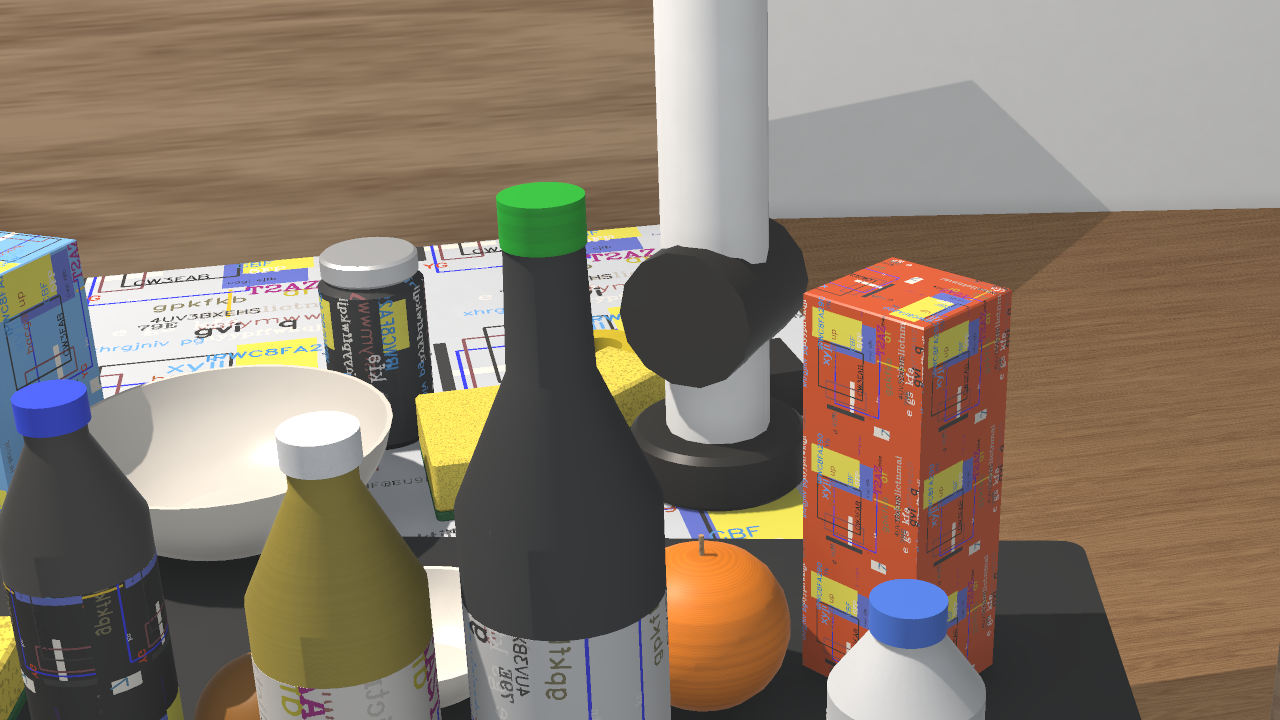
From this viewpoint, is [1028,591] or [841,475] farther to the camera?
[1028,591]

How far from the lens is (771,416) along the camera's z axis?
103.8 centimetres

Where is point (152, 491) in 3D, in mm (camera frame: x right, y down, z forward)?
(-294, 79, 1027)

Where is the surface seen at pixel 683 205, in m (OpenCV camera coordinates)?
(0.024, -0.086, 0.953)

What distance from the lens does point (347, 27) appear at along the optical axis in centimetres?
138.7

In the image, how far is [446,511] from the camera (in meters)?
1.00

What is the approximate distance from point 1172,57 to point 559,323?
3.98m

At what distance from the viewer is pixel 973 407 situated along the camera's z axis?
0.77 meters

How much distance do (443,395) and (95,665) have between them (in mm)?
387

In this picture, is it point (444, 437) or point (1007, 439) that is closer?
point (444, 437)

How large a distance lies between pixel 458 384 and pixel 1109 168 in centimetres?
346.9

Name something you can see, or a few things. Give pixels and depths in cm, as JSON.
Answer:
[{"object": "bowl", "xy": [224, 448], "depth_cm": 106.2}, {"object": "jar", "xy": [378, 323], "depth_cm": 105.5}]

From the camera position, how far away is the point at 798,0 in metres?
4.22

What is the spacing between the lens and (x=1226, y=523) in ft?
9.34

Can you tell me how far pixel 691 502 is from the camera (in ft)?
3.27

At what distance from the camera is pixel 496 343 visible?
1.26 metres

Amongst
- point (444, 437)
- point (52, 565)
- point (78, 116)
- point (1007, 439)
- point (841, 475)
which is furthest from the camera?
point (1007, 439)

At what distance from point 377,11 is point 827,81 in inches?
118.74
